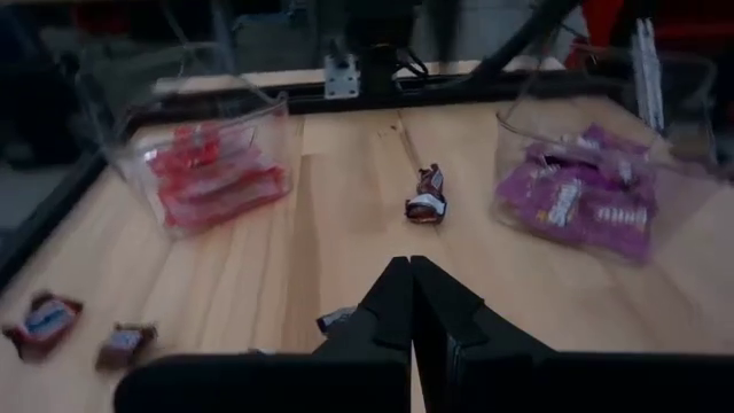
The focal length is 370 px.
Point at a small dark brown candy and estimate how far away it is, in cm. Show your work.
Location: (131, 337)
Endpoints: (104, 369), (141, 325)
Span in the image = sqrt((141 - 104)^2 + (369 - 325)^2) = 57 px
Physical span: about 3.9 cm
Distance from the camera = focal length * physical span / span in the image = 370 * 3.9 / 57 = 25.3 cm
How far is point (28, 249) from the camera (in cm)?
34.8
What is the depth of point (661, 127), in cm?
49.9
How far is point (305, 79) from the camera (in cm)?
64.8
